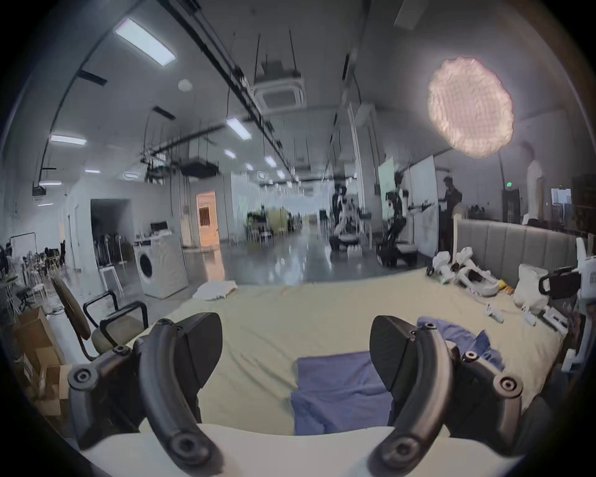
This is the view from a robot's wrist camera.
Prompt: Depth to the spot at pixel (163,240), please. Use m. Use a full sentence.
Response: The z-distance from the camera to the spot at pixel (163,240) is 1.9 metres.

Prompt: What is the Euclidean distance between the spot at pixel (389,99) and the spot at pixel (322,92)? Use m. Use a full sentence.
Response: The estimated distance from the spot at pixel (322,92) to the spot at pixel (389,99) is 2.6 metres.

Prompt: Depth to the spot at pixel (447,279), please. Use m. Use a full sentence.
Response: The range from the camera to the spot at pixel (447,279) is 0.8 metres.

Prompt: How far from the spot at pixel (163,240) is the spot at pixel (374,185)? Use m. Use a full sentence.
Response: A straight line from the spot at pixel (374,185) to the spot at pixel (163,240) would be 6.2 metres long.

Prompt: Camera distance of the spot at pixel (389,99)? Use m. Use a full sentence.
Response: Measured from the camera, the spot at pixel (389,99) is 4.6 metres away.

